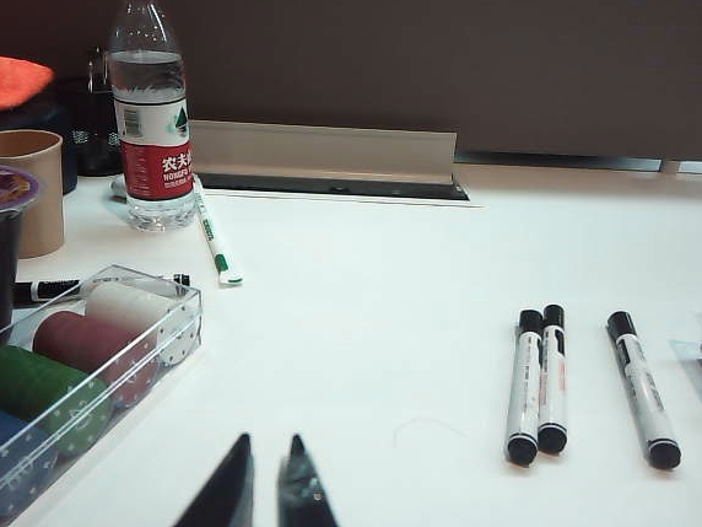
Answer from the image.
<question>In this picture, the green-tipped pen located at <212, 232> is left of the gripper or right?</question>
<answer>Left.</answer>
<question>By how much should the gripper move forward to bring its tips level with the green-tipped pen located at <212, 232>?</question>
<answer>~15.5 inches.</answer>
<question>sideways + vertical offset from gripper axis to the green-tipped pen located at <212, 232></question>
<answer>Left 3.9 inches, down 6.8 inches.</answer>
